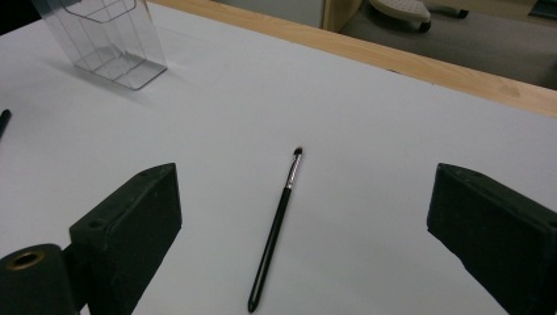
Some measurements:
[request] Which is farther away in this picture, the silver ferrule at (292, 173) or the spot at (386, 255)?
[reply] the silver ferrule at (292, 173)
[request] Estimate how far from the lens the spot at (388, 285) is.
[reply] roughly 8.0 inches
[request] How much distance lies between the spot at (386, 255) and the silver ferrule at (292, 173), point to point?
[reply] roughly 4.1 inches
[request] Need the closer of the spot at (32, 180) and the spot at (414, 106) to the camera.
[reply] the spot at (32, 180)
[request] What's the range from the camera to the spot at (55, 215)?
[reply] roughly 9.5 inches
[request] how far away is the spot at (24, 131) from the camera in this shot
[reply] roughly 12.0 inches
